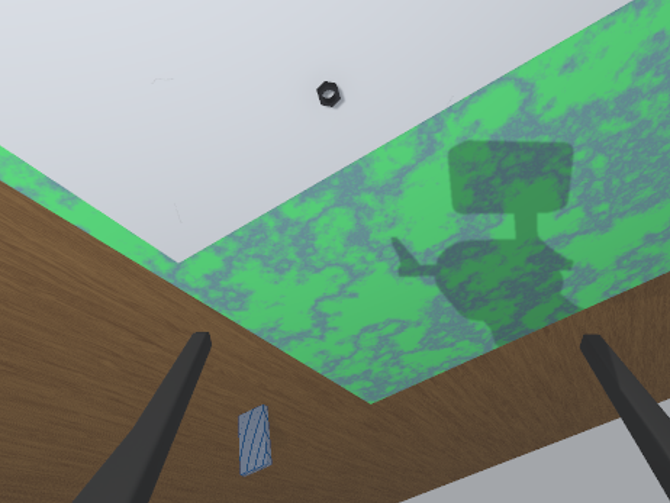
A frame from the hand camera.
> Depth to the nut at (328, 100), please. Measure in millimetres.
275
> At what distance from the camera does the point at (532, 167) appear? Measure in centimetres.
35.4
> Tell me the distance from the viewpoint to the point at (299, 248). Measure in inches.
14.8
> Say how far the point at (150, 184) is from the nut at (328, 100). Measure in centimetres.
13.2
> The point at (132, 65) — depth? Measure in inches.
9.7
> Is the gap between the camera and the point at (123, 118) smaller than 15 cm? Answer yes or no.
no
